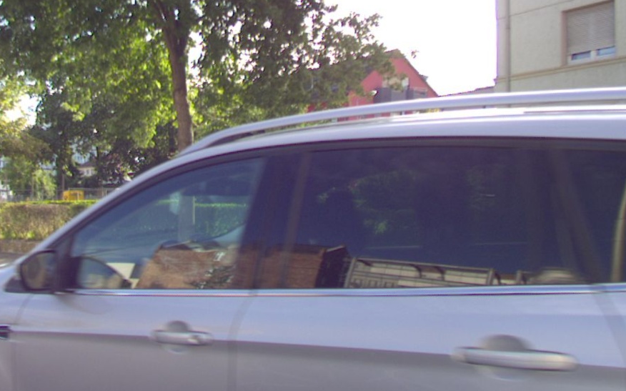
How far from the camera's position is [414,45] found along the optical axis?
42.1 feet

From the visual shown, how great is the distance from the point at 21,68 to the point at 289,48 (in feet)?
15.6

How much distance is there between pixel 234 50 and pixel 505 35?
52.3 ft

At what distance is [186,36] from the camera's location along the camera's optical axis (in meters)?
12.6

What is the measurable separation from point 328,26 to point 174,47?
377 cm

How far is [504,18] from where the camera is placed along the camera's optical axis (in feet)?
83.8

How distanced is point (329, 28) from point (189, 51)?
2959 mm

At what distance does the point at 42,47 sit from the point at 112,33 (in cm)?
230

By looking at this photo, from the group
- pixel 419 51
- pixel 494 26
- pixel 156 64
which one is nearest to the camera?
pixel 419 51

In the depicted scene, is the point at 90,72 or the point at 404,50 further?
the point at 404,50

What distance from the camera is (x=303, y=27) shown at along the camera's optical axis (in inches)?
467

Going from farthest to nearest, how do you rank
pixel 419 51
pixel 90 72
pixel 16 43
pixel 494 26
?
pixel 494 26
pixel 419 51
pixel 90 72
pixel 16 43

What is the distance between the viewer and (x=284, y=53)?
1274 cm

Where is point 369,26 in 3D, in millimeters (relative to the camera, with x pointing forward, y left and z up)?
(10956, -790, 2458)

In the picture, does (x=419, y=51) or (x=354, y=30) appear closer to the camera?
(x=354, y=30)

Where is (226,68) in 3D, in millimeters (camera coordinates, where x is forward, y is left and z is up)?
(12995, 1593, 2264)

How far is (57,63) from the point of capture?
13488mm

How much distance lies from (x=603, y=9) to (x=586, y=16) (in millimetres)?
496

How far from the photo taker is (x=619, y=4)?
74.1 feet

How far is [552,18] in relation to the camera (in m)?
24.1

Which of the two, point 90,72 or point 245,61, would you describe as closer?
point 90,72

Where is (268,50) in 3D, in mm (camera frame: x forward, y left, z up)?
(11210, 711, 2212)

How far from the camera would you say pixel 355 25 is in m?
11.1
